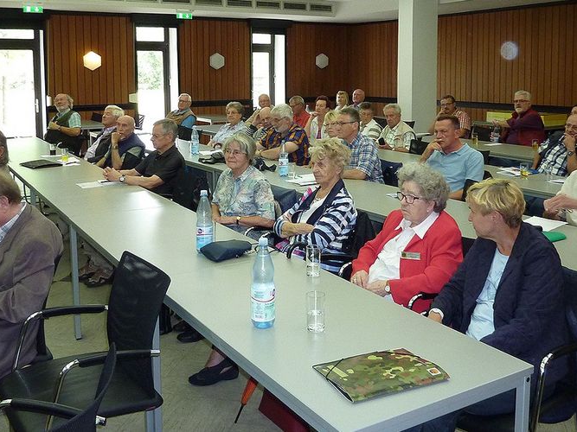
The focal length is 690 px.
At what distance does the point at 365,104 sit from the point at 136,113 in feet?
24.1

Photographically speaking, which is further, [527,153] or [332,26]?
[332,26]

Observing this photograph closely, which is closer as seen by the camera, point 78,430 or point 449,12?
point 78,430

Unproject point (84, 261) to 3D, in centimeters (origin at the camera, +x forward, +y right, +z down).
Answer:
(669, -199, 44)

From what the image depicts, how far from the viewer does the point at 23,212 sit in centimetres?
339

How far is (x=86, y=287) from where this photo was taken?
5988mm

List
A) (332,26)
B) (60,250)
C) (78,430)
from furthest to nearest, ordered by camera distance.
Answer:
(332,26) → (60,250) → (78,430)

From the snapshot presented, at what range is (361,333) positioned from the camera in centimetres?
259

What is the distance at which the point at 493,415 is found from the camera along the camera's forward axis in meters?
2.55

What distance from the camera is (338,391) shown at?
210 centimetres

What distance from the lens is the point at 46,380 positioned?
291 cm

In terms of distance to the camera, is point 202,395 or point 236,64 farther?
point 236,64

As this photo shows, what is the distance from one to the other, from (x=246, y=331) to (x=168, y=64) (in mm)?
14438

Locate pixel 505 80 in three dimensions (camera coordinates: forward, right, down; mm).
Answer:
(14403, 4539, -2830)

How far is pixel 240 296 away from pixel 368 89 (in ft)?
51.2

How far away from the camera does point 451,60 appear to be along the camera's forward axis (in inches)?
616

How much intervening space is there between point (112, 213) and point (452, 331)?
9.58ft

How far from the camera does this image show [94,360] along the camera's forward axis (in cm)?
271

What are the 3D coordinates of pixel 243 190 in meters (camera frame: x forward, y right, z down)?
(5.07, -0.33, -0.19)

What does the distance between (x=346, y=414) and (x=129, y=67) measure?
14731mm

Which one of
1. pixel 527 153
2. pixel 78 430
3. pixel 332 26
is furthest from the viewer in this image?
pixel 332 26

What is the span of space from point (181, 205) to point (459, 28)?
453 inches

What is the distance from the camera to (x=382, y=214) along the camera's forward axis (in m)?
4.67
